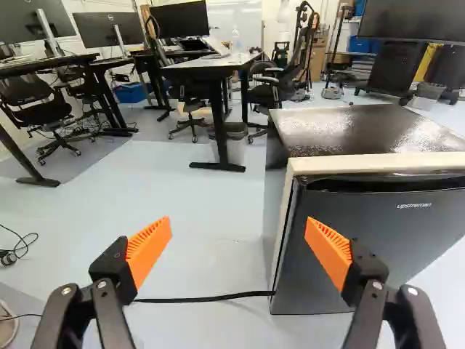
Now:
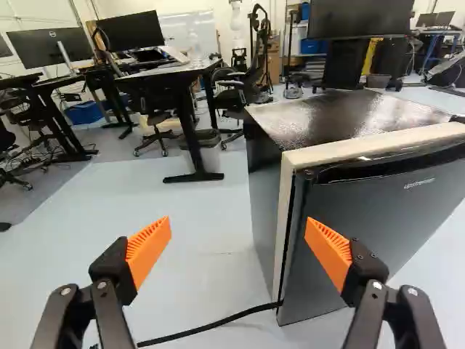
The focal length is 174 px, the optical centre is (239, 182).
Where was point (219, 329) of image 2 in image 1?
[215, 304]
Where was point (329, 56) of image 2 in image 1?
[378, 58]
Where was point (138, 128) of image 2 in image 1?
[175, 113]
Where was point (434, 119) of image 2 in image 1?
[454, 146]
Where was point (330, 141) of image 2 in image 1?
[338, 154]
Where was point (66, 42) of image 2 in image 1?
[122, 26]
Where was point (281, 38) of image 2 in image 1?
[329, 33]
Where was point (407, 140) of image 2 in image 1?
[414, 163]
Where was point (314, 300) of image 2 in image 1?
[306, 298]
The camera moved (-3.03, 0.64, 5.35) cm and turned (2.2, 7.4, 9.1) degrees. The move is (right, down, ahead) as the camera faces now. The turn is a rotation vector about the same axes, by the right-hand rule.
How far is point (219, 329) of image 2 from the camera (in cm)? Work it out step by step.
Match in image 1: (215, 304)
Lens distortion: small
Corrected for the turn = (215, 304) rotated by (-2.2, -7.4, -9.1) degrees = (212, 321)
Disparity in y = 321 - 329 = -8 px, too small to triangulate
Depth by eye ≈ 70.2 cm
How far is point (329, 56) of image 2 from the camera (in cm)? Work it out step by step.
Match in image 1: (378, 58)
Lens distortion: too large to triangulate
Depth by eye ≈ 321.6 cm
